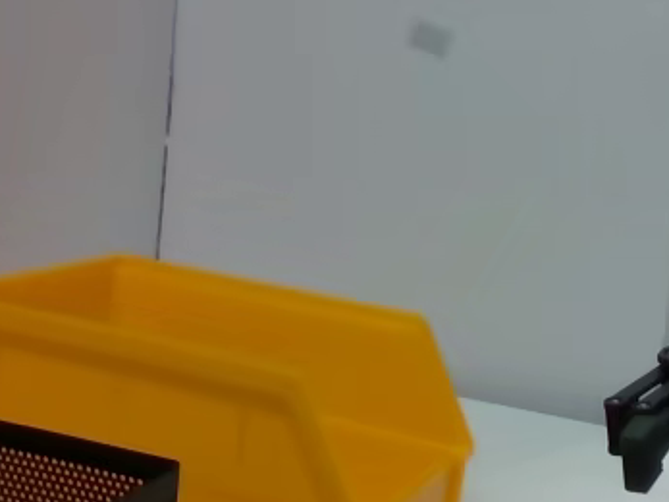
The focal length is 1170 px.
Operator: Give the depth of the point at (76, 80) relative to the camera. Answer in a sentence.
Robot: It's roughly 31.0 inches from the lens.
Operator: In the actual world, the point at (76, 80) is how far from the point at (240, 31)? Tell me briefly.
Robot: Close to 6.0 inches.
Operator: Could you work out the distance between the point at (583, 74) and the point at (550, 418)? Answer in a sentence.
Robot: They're about 9.8 inches apart.
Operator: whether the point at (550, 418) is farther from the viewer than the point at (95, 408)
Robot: Yep.
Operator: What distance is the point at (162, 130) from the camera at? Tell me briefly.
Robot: Roughly 35.8 inches from the viewpoint.
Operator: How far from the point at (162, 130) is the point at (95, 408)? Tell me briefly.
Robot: About 17.2 inches, straight-line.
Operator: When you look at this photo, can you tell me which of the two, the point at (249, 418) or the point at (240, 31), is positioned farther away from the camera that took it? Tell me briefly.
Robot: Looks like the point at (240, 31).
